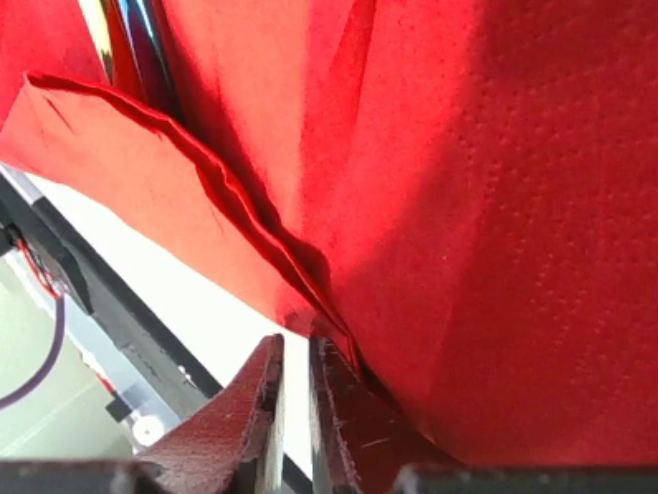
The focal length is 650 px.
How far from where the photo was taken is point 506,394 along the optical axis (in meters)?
0.101

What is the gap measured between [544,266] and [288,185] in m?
0.050

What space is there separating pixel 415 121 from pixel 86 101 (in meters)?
0.084

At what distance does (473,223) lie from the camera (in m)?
0.083

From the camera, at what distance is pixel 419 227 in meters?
0.092

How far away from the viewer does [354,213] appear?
0.338ft

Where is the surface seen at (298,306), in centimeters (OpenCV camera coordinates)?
(-0.7, 1.3, 13.6)

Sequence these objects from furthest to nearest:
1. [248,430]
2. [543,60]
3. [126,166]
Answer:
1. [126,166]
2. [248,430]
3. [543,60]

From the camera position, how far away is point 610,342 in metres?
0.079

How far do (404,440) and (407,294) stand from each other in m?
0.026

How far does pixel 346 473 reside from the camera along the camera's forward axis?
0.073 meters

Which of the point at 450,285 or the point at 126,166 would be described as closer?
the point at 450,285

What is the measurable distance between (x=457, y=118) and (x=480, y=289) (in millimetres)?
26

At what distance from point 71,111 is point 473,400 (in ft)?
0.344

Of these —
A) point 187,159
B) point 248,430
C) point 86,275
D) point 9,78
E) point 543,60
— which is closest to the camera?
point 543,60

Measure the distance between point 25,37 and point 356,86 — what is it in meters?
0.125

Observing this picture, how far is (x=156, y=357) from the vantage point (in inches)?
14.43

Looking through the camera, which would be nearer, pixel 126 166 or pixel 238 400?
pixel 238 400

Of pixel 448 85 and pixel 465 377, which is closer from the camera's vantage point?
pixel 448 85

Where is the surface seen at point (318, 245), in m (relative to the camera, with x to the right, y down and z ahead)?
(-0.002, 0.000, 0.119)

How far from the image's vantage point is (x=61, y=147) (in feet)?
0.528

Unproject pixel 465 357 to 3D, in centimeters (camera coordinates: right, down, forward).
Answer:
(2.1, 1.7, 10.2)

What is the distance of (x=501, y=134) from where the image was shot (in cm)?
7.2
